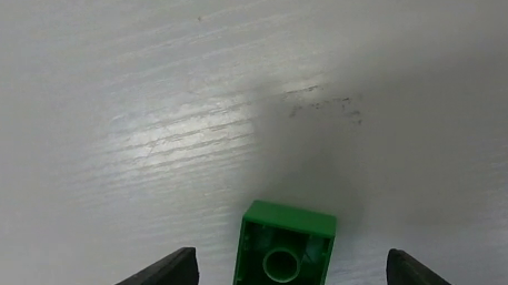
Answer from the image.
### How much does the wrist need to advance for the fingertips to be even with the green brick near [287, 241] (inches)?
about 0.2 inches

